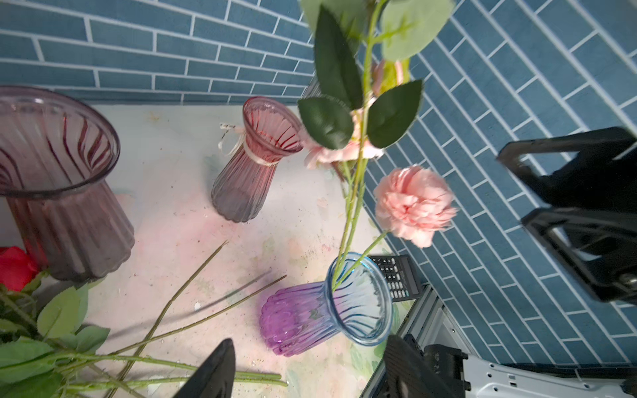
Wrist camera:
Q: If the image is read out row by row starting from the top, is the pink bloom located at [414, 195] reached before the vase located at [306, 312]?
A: Yes.
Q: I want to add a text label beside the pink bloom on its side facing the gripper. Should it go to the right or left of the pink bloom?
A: Left.
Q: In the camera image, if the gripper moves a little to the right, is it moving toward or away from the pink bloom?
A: Toward.
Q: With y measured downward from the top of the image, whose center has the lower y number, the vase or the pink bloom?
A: The pink bloom.
